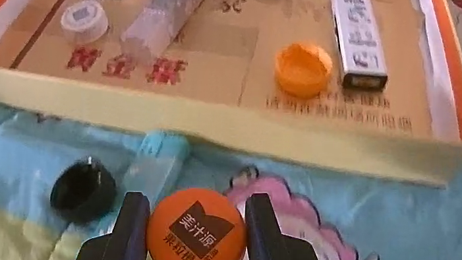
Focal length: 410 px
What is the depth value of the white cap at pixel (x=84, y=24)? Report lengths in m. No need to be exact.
0.24 m
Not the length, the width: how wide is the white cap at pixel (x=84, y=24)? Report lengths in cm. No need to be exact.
3 cm
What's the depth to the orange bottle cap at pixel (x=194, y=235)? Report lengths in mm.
112 mm
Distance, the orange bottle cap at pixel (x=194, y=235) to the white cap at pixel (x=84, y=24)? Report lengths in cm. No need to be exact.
17 cm
